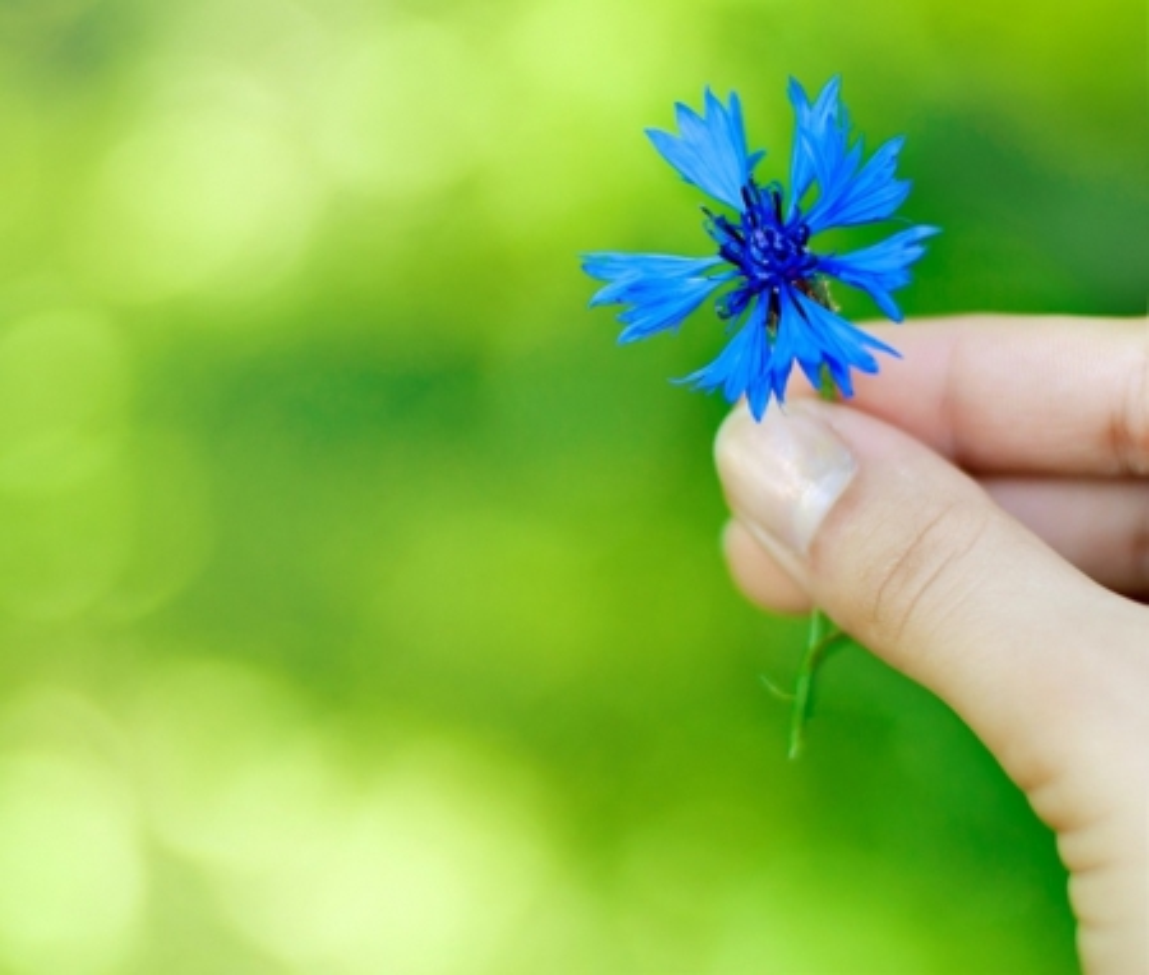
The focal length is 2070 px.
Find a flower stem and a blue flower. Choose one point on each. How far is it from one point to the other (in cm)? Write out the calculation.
Flower stem: at (815, 636), depth ≈ 22.7 cm
Blue flower: at (772, 251), depth ≈ 21.3 cm
Gap across the image ≈ 4.1 cm
Depth gap = 22.7 - 21.3 = 1.4 cm
Distance = sqrt(gap across the image^2 + depth gap^2) = sqrt(4.1^2 + 1.4^2) = 4.3 cm
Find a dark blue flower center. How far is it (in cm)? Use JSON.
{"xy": [762, 251], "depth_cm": 21.3}
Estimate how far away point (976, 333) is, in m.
0.255
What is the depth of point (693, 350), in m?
0.312
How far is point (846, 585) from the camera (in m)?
0.216
